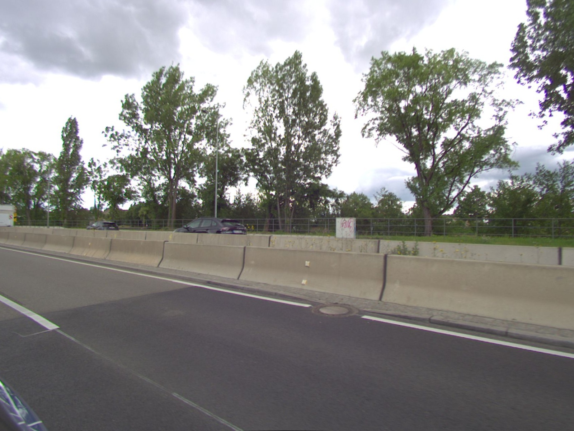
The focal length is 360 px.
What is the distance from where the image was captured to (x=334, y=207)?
1530 inches

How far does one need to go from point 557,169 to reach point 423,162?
358 inches

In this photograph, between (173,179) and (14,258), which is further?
(173,179)

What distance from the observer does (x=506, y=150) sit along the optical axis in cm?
2826

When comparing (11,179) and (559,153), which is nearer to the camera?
(559,153)

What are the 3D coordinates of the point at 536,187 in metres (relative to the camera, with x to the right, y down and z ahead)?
(17.81, -1.95, 25.43)

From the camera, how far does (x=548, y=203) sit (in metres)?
24.3

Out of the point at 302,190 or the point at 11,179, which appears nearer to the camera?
the point at 302,190

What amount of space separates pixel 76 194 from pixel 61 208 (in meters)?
4.97

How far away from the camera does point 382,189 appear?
35.2 meters

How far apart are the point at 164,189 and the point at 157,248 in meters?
41.4

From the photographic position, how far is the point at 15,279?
318 inches

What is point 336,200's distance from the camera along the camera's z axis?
36.9 metres

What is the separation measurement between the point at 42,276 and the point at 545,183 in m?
31.9

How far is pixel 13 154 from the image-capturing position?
7502 centimetres

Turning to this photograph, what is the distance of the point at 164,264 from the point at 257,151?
28625 mm

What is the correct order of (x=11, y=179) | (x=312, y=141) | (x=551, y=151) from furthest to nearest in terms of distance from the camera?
(x=11, y=179) → (x=312, y=141) → (x=551, y=151)

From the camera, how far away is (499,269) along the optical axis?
493 centimetres

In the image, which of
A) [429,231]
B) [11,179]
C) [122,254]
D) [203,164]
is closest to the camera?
[122,254]

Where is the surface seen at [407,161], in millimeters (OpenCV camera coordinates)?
(9656, -4195, 28534)

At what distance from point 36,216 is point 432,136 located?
83432 mm

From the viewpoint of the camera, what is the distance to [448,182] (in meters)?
28.7

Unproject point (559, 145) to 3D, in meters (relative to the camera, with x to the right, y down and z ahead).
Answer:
(18.37, -4.59, 24.02)
